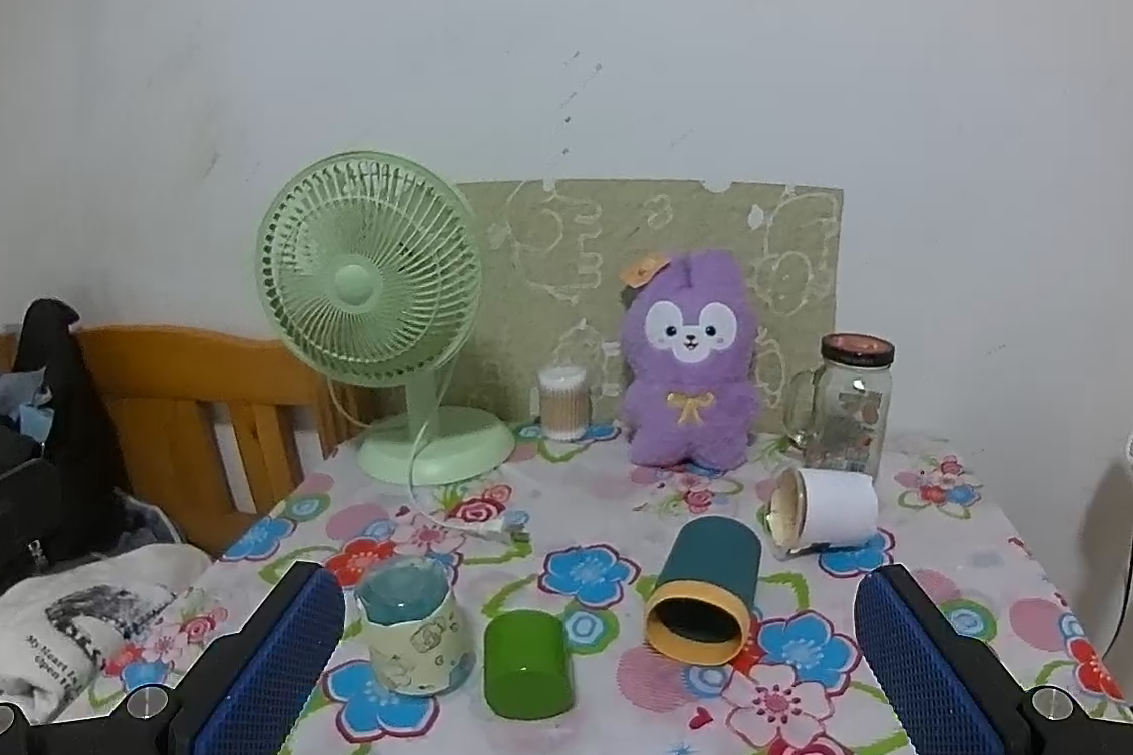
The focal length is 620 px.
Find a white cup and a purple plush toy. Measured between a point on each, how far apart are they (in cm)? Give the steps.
White cup: pixel (817, 505), depth ≈ 44.4 cm
Purple plush toy: pixel (689, 333), depth ≈ 60.4 cm
Offset across the image ≈ 16.2 cm
Depth offset = 60.4 - 44.4 = 16.0 cm
Straight-line distance = √(offset across the image² + depth offset²) = √(16.2² + 16.0²) = 22.8 cm
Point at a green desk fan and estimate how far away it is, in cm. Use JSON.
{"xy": [365, 242], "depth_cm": 48.3}
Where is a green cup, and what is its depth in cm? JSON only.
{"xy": [527, 646], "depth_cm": 32.1}
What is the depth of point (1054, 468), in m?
0.664
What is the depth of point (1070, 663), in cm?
30.8
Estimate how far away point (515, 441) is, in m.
0.683
